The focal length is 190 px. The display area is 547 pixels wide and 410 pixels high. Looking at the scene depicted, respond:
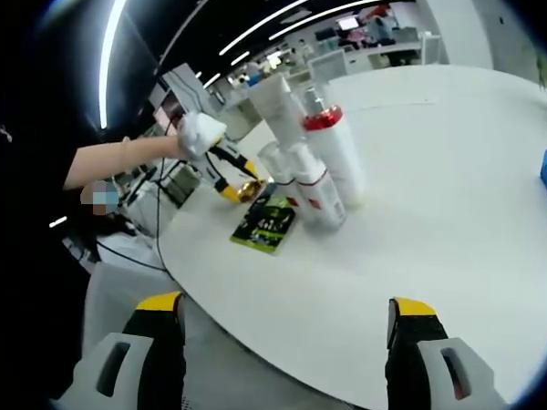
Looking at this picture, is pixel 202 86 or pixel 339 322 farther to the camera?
pixel 202 86

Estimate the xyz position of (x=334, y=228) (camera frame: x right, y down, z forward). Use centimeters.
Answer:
(7.8, 3.0, 23.7)

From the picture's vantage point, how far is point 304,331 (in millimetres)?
164

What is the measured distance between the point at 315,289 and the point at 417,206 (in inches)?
6.27

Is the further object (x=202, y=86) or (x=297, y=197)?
(x=202, y=86)

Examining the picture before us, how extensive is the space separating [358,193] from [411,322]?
0.184 m

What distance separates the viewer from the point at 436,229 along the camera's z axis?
155 millimetres

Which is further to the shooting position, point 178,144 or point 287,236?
point 178,144

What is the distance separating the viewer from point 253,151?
60.5 cm

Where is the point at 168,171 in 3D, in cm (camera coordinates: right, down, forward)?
(-39.5, -12.6, 63.8)

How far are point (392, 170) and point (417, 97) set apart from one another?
348 millimetres

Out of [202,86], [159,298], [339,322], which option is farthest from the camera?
[202,86]

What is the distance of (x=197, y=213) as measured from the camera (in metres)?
0.502

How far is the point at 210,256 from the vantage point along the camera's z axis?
0.336 metres

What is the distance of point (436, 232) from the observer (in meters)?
0.153

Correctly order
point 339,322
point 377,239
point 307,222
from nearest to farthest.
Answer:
point 339,322 → point 377,239 → point 307,222

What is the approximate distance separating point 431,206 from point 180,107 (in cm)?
84.5

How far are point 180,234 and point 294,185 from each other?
39.1 cm

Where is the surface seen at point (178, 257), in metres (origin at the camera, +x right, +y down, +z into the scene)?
(-0.223, 0.121, 0.399)

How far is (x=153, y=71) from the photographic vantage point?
43.4cm

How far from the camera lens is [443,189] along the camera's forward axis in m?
0.177

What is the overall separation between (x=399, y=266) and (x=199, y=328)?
0.285 m

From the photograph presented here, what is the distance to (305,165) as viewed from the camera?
0.178 m
